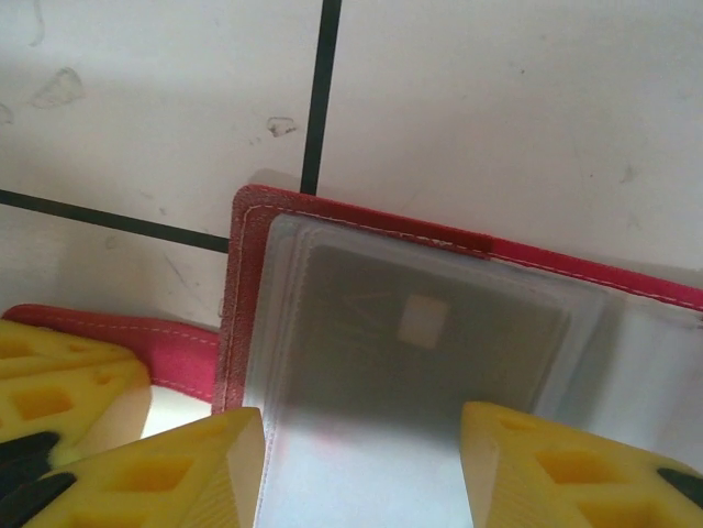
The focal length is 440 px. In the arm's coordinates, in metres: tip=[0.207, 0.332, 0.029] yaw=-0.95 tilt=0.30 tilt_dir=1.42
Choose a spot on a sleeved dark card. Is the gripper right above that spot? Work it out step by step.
Sleeved dark card: at (439, 330)
Going straight down, the gripper lands at: (369, 403)
Error right in the image ≈ 0.016 m
Error up in the image ≈ 0.019 m
Image right, in the arm's axes = (cos(yaw), sin(yaw)) = (cos(-0.95), sin(-0.95)) = (0.582, -0.813)
Image up, in the arm's axes = (-sin(yaw), cos(yaw)) = (0.813, 0.582)
Move = error right × image right + error up × image up = 0.016 × (0.582, -0.813) + 0.019 × (0.813, 0.582) = (0.025, -0.002) m
Target = tip + move = (0.207, 0.332) + (0.025, -0.002) = (0.232, 0.330) m
Length of the move = √(0.025² + (-0.002)²) = 0.025 m
Lined up (within 0.02 m)? 0.025 ≥ 0.02, so no
